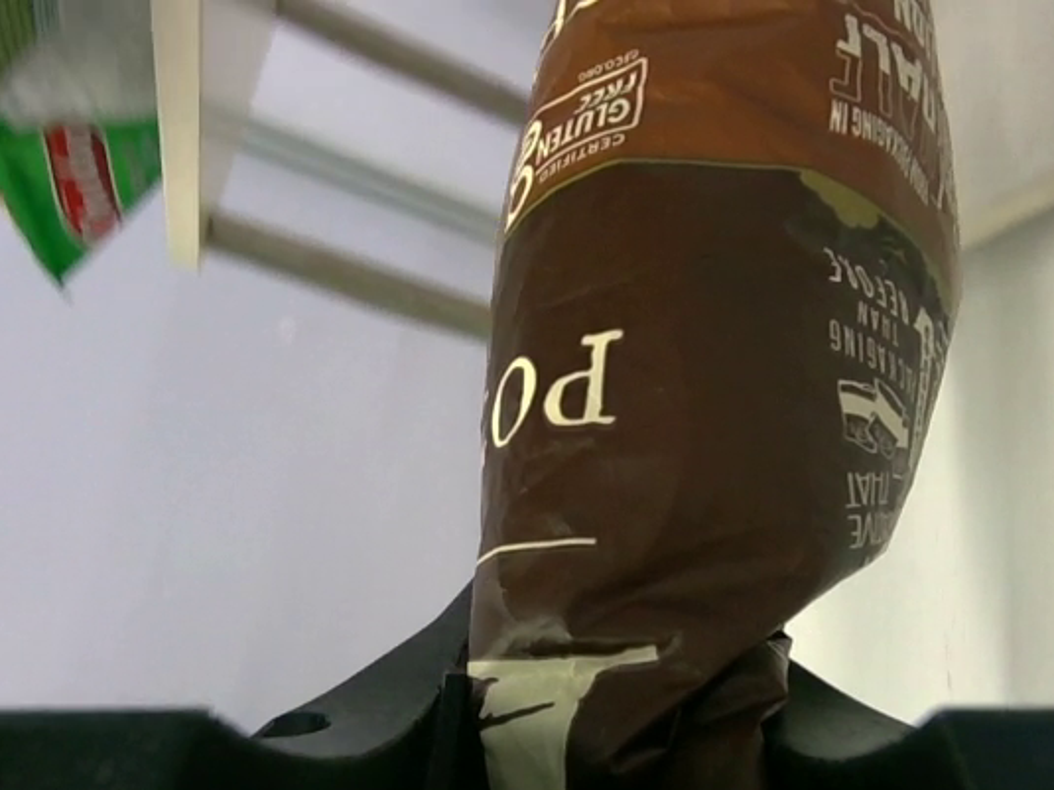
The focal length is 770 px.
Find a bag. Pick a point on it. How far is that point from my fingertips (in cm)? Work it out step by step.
Where the fingertips would meet: pixel (585, 582), depth ≈ 14.9 cm
Bag: pixel (729, 274), depth ≈ 9.9 cm
Forward = object depth - fingertip depth = 9.9 - 14.9 = -5.0 cm
Right of the fingertips ≈ 1.9 cm
Down from the fingertips ≈ -4.6 cm
Total distance = sqrt(forward^2 + right^2 + down^2) = sqrt((-5.0)^2 + 1.9^2 + (-4.6)^2) = 7.1 cm
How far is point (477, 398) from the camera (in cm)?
86.7
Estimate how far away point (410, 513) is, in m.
0.808
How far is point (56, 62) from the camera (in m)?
0.275
